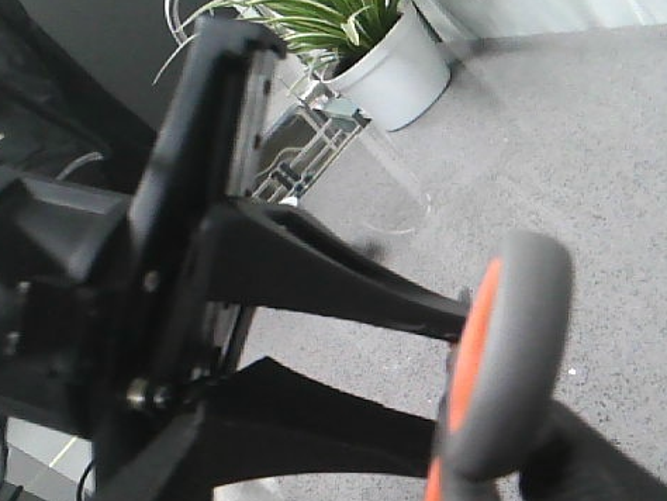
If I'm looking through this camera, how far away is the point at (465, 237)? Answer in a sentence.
The z-distance from the camera to the point at (465, 237) is 736 millimeters.
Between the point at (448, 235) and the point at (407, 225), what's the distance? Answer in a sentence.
As the crow flies, the point at (448, 235) to the point at (407, 225) is 95 millimeters.
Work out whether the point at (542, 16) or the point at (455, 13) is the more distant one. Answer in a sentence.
Between the point at (455, 13) and the point at (542, 16), the one that lies farther from the camera is the point at (455, 13).
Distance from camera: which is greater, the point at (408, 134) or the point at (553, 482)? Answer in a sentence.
When the point at (408, 134) and the point at (553, 482) are compared by camera distance, the farther is the point at (408, 134).
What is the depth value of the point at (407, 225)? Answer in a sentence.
Measured from the camera, the point at (407, 225) is 852 millimeters away.
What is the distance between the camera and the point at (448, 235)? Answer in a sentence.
The point at (448, 235) sits 765 millimeters from the camera.
